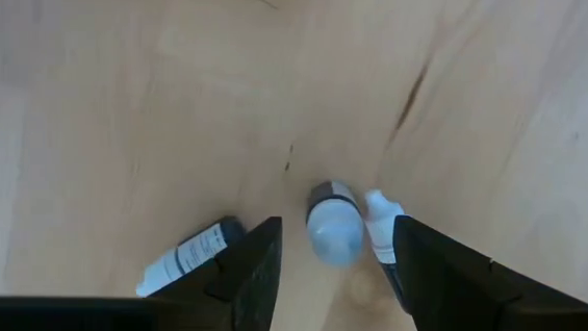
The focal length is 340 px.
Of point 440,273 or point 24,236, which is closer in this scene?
point 440,273

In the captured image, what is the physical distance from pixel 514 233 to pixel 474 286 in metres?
0.088

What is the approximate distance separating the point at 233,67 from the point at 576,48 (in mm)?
126

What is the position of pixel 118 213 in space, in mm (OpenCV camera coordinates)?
(-72, 20, 138)

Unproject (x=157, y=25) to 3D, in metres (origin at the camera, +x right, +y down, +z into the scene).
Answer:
(-0.051, -0.052, 0.127)

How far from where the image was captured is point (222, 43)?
0.126 m

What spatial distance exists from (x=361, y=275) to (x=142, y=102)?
111 millimetres

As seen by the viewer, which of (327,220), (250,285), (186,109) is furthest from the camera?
(186,109)

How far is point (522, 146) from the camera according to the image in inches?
4.99

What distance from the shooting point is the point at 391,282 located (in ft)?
0.400

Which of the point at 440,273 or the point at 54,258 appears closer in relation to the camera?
the point at 440,273

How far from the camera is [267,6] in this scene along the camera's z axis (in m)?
0.124

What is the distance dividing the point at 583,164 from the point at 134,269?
0.604ft

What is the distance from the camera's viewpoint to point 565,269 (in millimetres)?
133

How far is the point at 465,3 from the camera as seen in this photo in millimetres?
121

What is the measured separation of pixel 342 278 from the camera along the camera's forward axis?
0.138 m

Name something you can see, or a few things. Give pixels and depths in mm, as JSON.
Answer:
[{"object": "white-capped bottle", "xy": [380, 223], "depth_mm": 119}, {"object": "dark-capped bottle", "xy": [187, 254], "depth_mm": 123}, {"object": "tiny food coloring bottle", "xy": [333, 223], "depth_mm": 107}]

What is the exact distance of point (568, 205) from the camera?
0.423 feet
